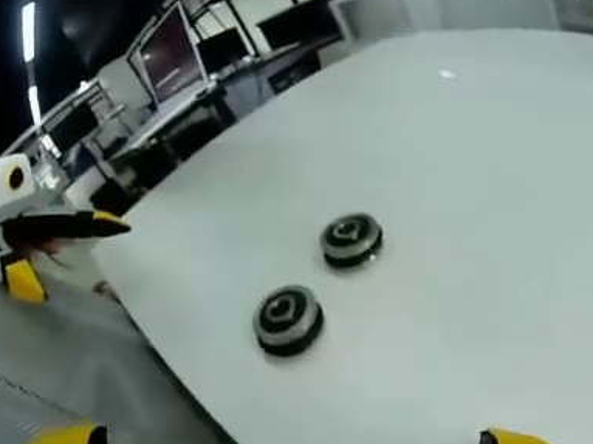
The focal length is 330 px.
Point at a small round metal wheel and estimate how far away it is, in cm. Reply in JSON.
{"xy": [291, 314], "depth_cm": 18.5}
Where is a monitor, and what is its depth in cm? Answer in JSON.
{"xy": [171, 59], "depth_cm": 69.0}
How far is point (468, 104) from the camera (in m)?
0.329
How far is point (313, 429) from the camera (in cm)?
15.2
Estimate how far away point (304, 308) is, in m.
0.186
